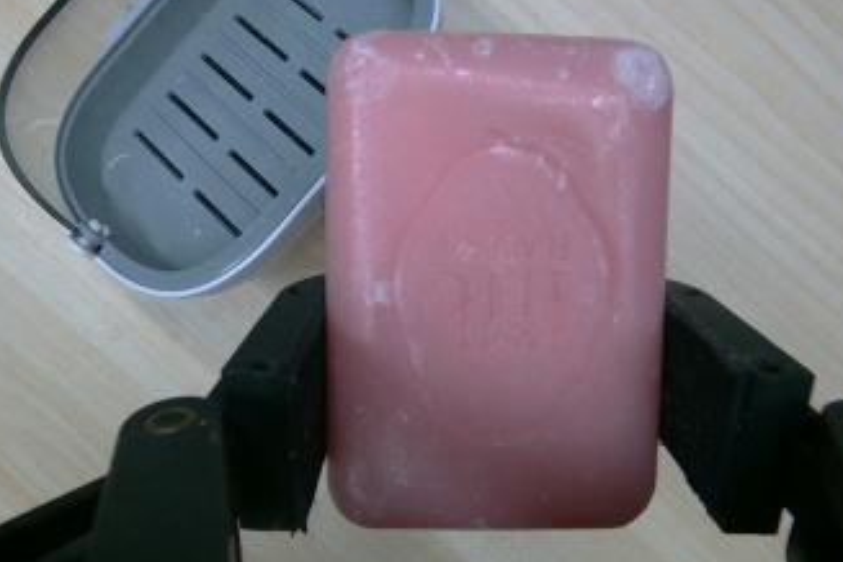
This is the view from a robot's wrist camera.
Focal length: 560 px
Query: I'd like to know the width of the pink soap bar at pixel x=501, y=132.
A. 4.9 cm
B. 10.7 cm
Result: A. 4.9 cm
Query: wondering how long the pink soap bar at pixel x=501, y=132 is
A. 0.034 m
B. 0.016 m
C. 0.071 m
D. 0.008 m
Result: C. 0.071 m
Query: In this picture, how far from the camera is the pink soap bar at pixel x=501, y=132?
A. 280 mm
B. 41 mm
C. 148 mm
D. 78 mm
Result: D. 78 mm
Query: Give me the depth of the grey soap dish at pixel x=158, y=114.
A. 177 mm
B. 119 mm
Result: A. 177 mm
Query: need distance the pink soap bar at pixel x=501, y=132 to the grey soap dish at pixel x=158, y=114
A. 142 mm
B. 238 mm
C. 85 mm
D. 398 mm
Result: A. 142 mm
